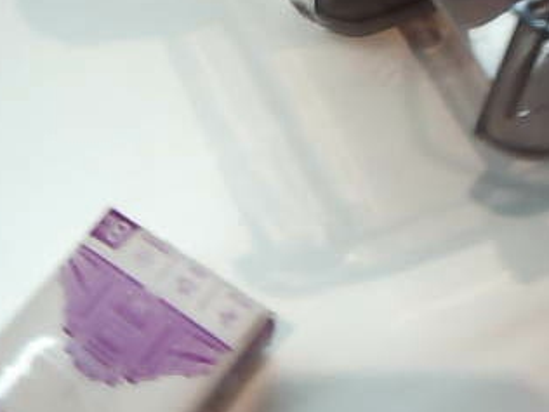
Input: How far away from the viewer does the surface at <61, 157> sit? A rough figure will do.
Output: Roughly 247 mm from the viewpoint.
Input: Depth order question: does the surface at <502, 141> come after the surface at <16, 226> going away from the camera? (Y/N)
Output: N.
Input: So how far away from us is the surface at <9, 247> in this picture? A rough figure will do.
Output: About 231 mm from the camera.
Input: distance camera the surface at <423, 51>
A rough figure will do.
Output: The depth is 267 mm.
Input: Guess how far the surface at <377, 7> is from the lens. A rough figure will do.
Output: 274 mm.
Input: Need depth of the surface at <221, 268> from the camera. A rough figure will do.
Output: Depth: 228 mm.
